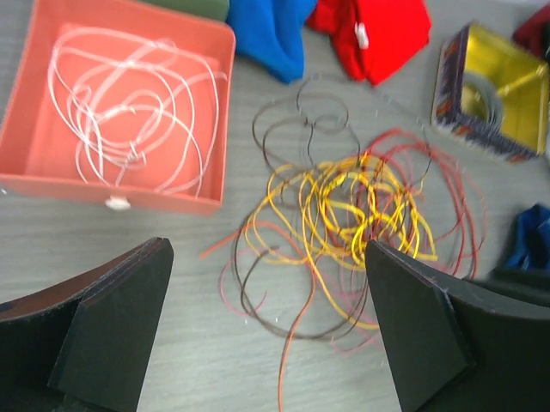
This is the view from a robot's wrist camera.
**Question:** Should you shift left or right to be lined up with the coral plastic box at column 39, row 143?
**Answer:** left

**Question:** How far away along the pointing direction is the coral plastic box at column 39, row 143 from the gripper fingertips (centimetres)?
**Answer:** 17.7

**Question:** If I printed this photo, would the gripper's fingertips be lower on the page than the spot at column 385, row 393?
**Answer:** no

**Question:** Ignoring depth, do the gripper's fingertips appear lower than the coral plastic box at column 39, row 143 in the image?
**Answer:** yes

